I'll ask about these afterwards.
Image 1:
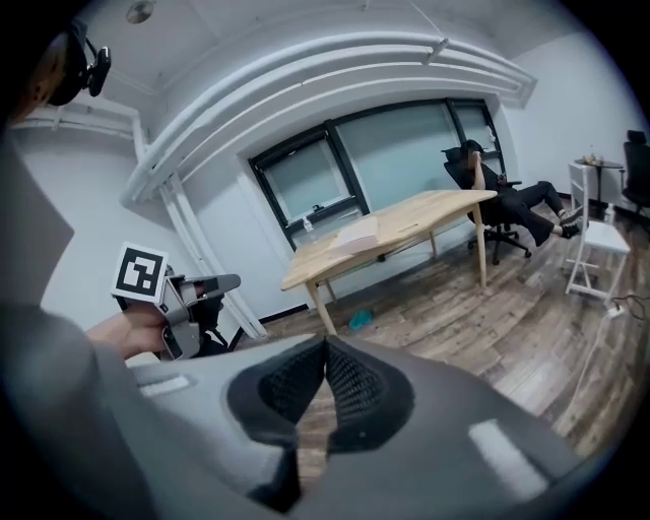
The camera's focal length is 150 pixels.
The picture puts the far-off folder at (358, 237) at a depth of 69 cm.
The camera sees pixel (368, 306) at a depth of 138 cm.
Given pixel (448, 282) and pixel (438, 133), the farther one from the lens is pixel (438, 133).
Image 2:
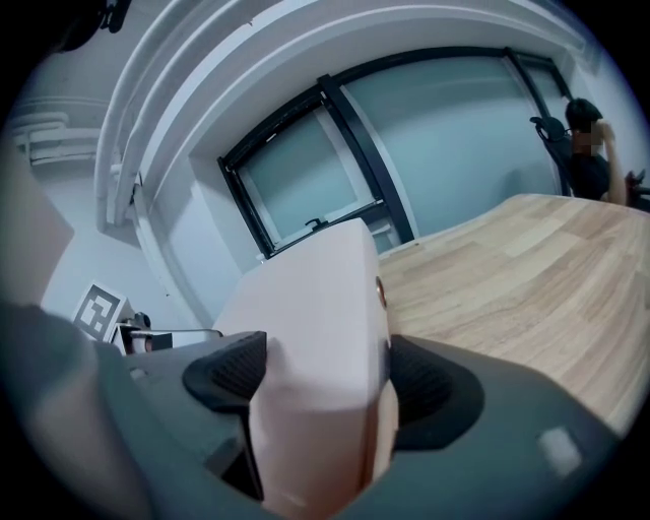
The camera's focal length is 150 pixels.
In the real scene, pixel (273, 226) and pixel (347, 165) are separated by 67 cm, point to point.
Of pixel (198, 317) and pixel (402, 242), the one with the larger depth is pixel (198, 317).
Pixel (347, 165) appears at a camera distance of 85 cm.
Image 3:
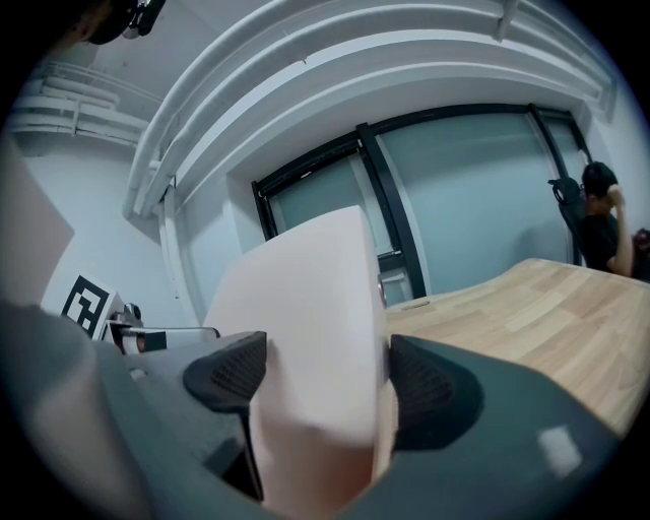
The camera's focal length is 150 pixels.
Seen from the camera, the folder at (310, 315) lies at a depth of 9 cm.
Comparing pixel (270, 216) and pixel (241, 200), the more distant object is pixel (270, 216).
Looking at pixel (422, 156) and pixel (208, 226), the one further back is pixel (208, 226).
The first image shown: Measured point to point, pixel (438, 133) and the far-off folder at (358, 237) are 208 cm apart.
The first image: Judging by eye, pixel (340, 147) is 138 cm from the camera.
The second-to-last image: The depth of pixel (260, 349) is 8 cm.
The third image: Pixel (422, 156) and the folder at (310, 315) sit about 120 cm from each other.
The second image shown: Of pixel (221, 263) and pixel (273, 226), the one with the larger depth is pixel (273, 226).
